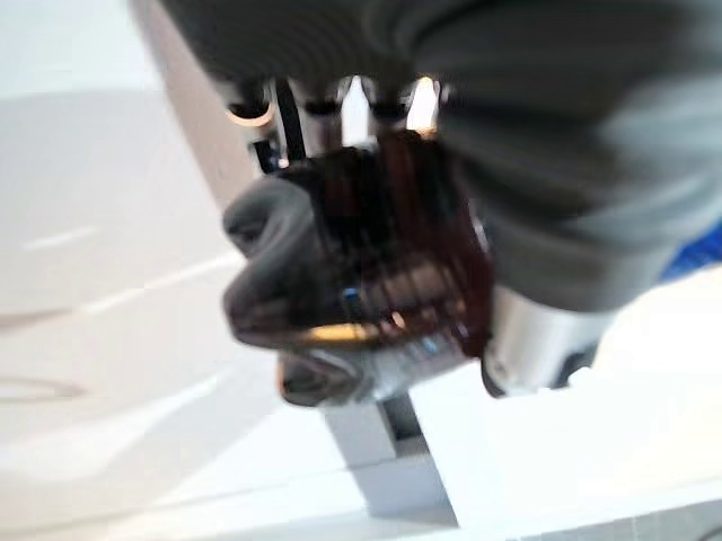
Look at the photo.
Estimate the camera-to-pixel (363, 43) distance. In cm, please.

6.1 centimetres

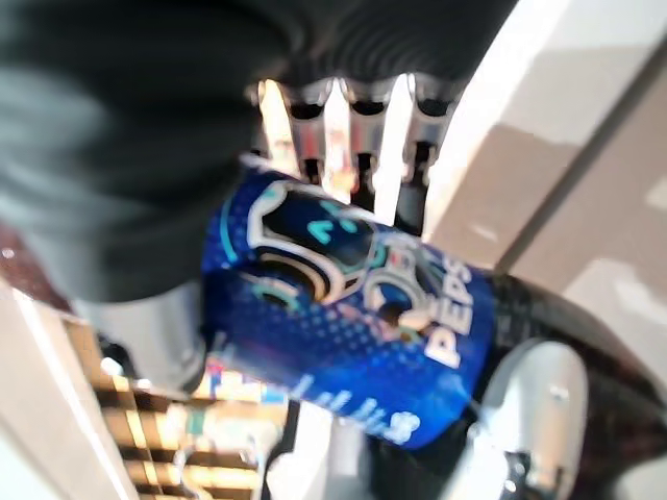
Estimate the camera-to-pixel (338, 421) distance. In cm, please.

13.5 centimetres

